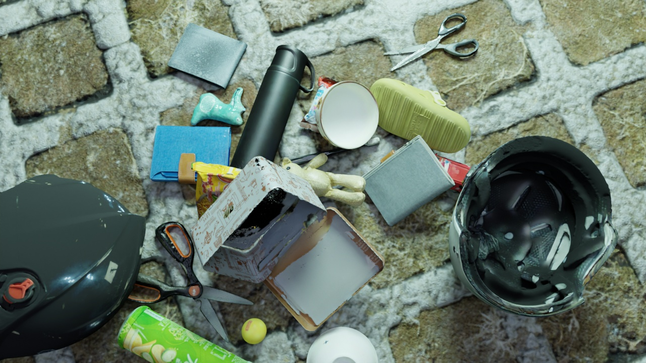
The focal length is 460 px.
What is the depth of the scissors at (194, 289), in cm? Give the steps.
Edge pixels: (128, 297), (228, 339)
Real span across the view: about 18.2 cm
Apparent span = sqrt((228 - 128)^2 + (339 - 297)^2) = 108 px
Depth = focal length * real span / apparent span = 460 * 18.2 / 108 = 77.5 cm
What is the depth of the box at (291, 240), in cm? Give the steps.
Edge pixels: (222, 191), (342, 306)
Real span across the view: about 26.2 cm
Apparent span = sqrt((342 - 222)^2 + (306 - 191)^2) = 166 px
Depth = focal length * real span / apparent span = 460 * 26.2 / 166 = 72.6 cm
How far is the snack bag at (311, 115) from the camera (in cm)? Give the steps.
Edge pixels: (328, 77), (308, 129)
Real span across the view: about 10.0 cm
Apparent span = sqrt((328 - 308)^2 + (129 - 77)^2) = 56 px
Depth = focal length * real span / apparent span = 460 * 10.0 / 56 = 82.1 cm
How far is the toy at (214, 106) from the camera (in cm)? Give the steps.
Edge pixels: (194, 109), (245, 109)
Real span across the view: about 9.2 cm
Apparent span = 245 - 194 = 51 px
Depth = focal length * real span / apparent span = 460 * 9.2 / 51 = 83.0 cm
